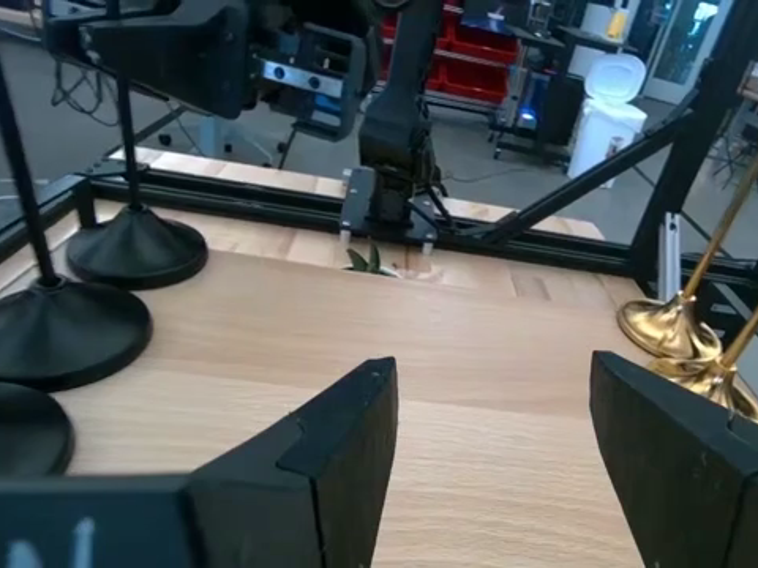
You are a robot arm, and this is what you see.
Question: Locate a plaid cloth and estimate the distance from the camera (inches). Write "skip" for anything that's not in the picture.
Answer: skip

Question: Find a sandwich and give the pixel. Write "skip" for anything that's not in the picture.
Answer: skip

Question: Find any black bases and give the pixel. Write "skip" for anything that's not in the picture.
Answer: (45, 330)

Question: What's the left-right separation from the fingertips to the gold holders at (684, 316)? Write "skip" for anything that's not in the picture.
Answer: Right: 5 inches

